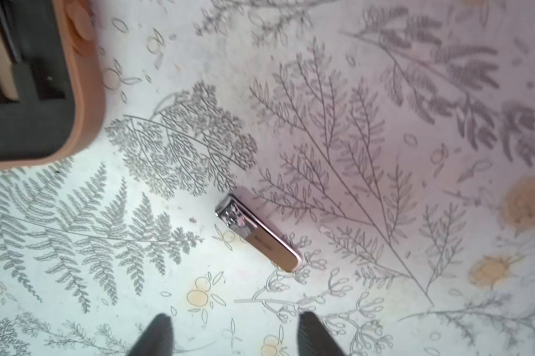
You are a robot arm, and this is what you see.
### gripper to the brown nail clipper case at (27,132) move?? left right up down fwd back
Left 0.097 meters, up 0.055 meters and forward 0.055 meters.

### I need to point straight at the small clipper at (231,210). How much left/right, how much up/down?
Left 0.002 meters and up 0.018 meters.

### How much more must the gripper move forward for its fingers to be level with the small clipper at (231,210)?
Around 0.050 meters.

